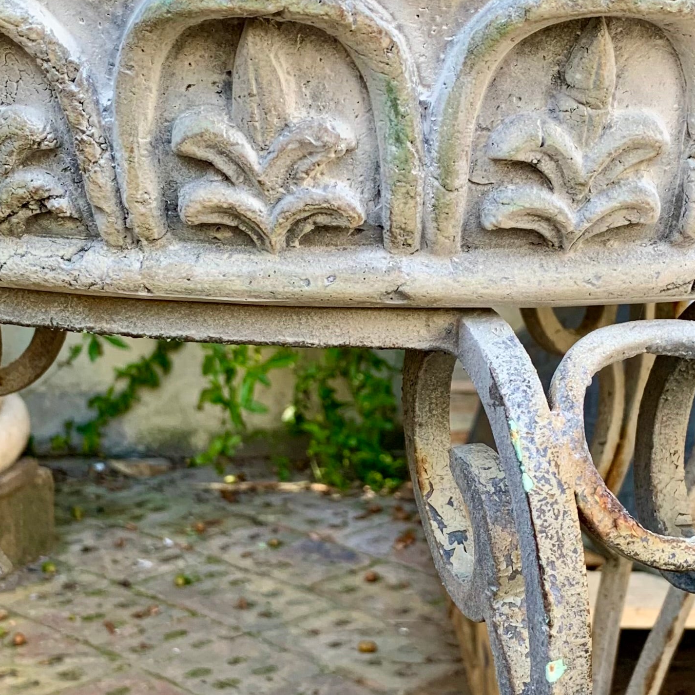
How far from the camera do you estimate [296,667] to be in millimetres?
2796

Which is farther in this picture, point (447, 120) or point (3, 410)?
point (3, 410)

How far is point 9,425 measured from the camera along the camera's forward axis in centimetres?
322

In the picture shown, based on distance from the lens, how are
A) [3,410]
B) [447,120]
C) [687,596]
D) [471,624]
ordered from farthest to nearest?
[3,410]
[471,624]
[687,596]
[447,120]

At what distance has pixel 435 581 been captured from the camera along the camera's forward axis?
11.0 ft

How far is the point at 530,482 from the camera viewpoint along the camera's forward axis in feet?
2.69

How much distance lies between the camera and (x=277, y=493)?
3922mm

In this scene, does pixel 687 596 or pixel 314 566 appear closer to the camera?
pixel 687 596

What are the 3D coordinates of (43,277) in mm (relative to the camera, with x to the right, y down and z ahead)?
(-200, -46, 876)

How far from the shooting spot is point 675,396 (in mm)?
1148

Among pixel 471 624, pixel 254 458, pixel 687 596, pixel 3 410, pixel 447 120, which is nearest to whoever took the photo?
pixel 447 120

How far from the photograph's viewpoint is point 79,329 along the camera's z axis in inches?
37.3

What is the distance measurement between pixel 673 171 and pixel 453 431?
2.31 metres

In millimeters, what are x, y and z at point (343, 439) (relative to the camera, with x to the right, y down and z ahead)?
(-11, 277, 3975)

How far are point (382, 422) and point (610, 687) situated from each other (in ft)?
6.39

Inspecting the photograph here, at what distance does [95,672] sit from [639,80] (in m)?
2.21

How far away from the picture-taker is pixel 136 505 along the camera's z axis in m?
3.75

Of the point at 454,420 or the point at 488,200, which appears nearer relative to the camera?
the point at 488,200

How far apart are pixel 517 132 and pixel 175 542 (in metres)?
2.79

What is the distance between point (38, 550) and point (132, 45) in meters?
2.72

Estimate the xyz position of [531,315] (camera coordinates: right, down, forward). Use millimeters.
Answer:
(224, -38, 1621)

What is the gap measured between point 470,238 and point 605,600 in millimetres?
932

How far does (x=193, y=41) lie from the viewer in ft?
2.66
